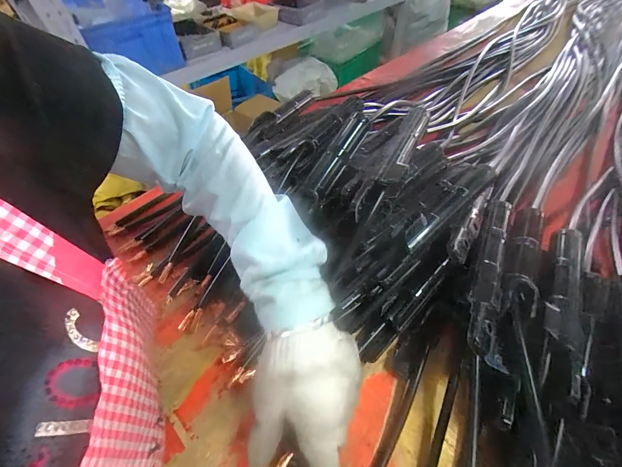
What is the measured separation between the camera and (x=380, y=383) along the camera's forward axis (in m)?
0.303

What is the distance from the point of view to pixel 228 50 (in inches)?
54.06

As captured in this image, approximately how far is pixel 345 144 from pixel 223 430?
322 millimetres

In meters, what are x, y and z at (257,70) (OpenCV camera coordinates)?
(-0.365, -1.105, 2.006)

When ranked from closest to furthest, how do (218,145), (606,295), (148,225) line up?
(218,145), (606,295), (148,225)

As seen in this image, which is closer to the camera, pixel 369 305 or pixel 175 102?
pixel 175 102

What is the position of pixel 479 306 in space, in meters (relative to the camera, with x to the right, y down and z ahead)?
(0.150, 0.065, 0.262)

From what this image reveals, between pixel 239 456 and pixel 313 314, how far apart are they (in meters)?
0.158

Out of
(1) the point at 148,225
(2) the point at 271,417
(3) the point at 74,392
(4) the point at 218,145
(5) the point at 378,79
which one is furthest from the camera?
(5) the point at 378,79

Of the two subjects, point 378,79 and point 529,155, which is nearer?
point 529,155

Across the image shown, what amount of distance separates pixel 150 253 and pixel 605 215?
63.0cm

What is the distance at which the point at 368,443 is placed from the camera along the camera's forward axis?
27.3 cm

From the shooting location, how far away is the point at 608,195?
0.424 m

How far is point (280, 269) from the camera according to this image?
0.237 meters

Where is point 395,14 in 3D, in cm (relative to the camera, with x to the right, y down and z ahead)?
(51.4, -132.5, 178.4)

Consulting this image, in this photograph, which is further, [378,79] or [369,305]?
[378,79]

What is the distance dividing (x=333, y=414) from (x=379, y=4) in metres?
2.019

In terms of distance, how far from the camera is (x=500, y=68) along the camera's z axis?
66.2cm

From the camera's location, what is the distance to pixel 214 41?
138.4 cm

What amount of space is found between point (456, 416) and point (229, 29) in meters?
1.694

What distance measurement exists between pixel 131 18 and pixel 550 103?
5.157 feet

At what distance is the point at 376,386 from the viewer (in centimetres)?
30.2

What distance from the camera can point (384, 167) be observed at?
11.56 inches
